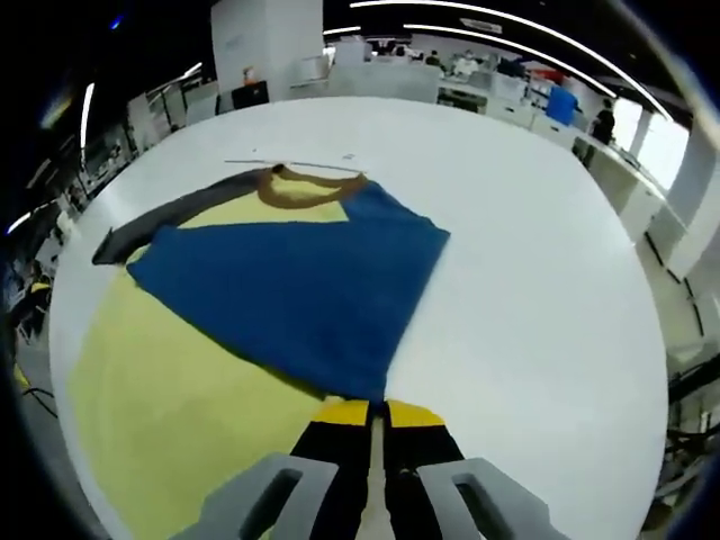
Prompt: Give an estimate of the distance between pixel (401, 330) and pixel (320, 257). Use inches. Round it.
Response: about 3 in

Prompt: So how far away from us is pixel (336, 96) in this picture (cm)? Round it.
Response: about 72 cm

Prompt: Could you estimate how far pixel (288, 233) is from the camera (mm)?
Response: about 190 mm

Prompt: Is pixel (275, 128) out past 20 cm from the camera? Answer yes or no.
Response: yes

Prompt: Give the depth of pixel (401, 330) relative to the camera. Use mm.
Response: about 139 mm

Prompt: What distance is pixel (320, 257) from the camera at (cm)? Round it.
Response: about 17 cm

